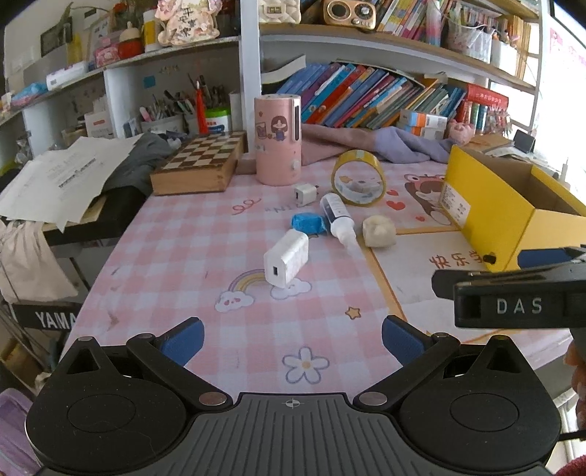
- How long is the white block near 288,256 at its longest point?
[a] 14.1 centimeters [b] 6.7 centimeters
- b
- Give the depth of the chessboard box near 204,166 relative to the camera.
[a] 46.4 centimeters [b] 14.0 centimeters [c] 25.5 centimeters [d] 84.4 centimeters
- a
